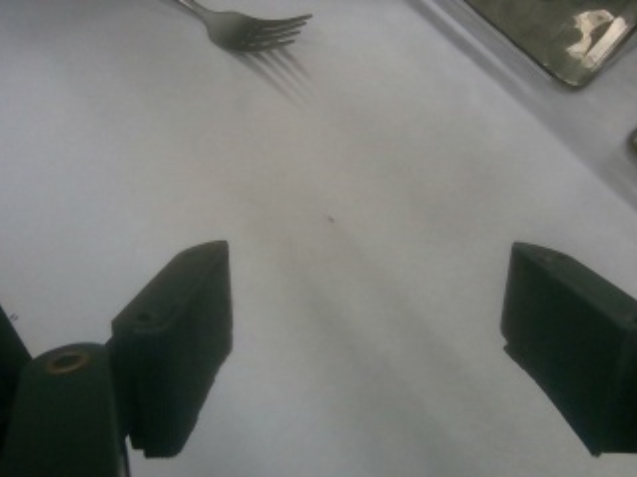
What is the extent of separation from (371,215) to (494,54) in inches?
4.42

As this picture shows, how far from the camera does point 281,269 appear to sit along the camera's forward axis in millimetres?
183

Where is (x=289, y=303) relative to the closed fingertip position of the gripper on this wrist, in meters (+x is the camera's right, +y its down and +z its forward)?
(-0.023, 0.020, 0.067)

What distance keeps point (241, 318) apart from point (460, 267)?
0.095 metres

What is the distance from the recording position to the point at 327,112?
0.683 feet

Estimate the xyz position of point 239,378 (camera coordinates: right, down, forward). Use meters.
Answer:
(-0.030, 0.055, 0.169)

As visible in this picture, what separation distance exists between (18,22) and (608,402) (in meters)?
0.287

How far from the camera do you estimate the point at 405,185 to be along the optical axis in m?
0.196

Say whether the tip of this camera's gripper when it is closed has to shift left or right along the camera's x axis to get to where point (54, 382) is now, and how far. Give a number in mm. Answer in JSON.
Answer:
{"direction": "left", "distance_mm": 48}

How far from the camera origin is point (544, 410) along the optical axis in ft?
0.546

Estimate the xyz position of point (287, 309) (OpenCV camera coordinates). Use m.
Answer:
(-0.012, 0.029, 0.178)

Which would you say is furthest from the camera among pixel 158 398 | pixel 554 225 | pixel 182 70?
pixel 182 70

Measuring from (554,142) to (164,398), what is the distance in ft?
0.678

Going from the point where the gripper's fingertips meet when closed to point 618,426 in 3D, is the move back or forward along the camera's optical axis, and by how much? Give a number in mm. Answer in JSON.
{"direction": "back", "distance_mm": 44}

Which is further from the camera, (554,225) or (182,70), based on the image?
(182,70)

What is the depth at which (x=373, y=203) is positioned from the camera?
19.4cm

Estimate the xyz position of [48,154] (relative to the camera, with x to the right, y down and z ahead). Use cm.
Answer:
(-12.3, -3.9, 19.9)

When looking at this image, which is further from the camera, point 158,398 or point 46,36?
point 46,36

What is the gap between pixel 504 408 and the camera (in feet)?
0.547

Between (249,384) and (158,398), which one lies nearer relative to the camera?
(158,398)

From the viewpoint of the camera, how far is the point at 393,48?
221 millimetres

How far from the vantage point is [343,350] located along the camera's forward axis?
173 mm

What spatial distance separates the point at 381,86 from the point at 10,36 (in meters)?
0.188

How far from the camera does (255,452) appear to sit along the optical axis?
0.528 ft

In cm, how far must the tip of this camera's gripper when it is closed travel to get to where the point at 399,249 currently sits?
7.8

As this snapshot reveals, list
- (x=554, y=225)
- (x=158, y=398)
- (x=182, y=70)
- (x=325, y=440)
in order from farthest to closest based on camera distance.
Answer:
(x=182, y=70)
(x=554, y=225)
(x=325, y=440)
(x=158, y=398)

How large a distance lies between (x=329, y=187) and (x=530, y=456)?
13.4 cm
